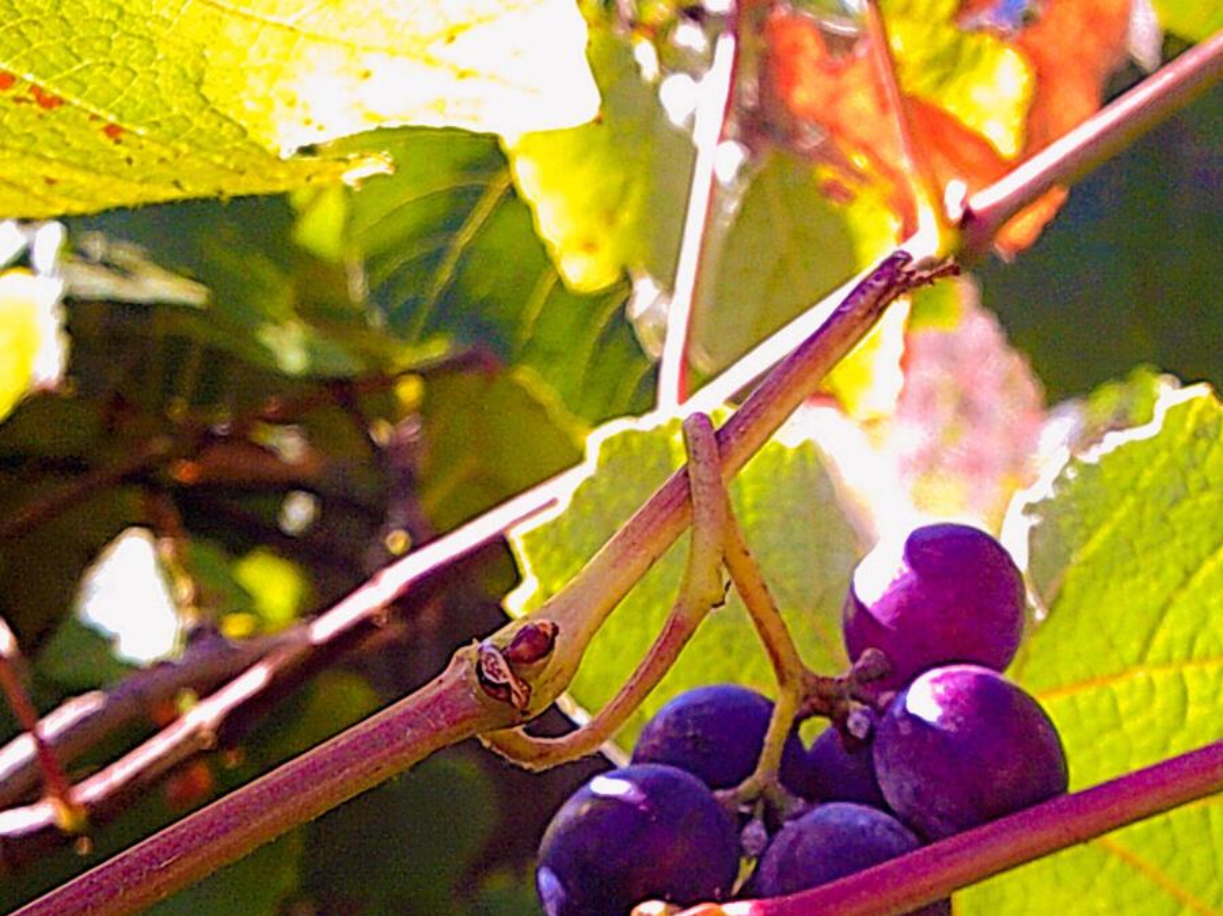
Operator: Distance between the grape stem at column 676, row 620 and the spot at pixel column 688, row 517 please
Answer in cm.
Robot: 0.7 cm
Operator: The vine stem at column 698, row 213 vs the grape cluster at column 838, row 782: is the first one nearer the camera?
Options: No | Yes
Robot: No
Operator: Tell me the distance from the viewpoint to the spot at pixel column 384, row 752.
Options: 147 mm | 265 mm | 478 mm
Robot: 147 mm
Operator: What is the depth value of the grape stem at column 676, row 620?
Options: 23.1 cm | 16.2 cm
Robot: 16.2 cm
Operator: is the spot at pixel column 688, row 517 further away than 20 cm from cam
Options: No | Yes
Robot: No
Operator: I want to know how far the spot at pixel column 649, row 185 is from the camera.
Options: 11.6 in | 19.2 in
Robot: 11.6 in
